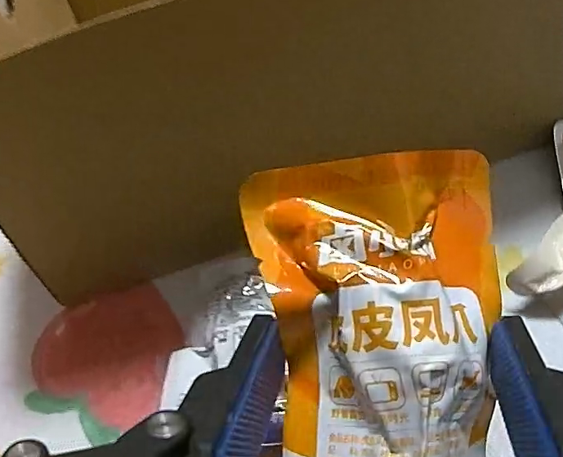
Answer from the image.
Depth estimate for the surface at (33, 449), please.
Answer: Approximately 76 millimeters.
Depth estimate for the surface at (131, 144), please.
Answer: Approximately 171 millimeters.
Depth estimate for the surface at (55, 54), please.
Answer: Approximately 138 millimeters.
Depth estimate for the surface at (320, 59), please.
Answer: Approximately 167 millimeters.
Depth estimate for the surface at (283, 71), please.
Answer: Approximately 167 millimeters.
